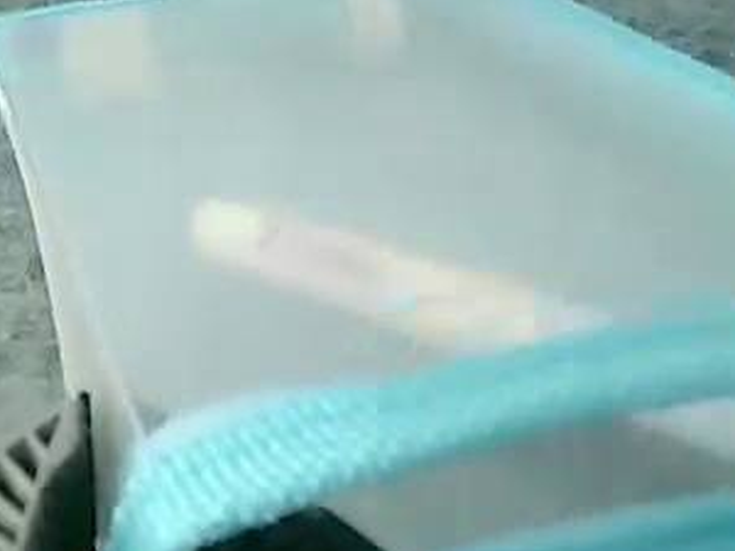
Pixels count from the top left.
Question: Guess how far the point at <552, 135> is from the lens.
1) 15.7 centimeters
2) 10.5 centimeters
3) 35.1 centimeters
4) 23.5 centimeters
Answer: 4) 23.5 centimeters

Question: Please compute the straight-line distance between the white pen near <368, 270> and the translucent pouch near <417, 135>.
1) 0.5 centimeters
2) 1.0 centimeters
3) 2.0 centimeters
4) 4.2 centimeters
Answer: 4) 4.2 centimeters

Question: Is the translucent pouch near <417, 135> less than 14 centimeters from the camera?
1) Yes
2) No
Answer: 2) No

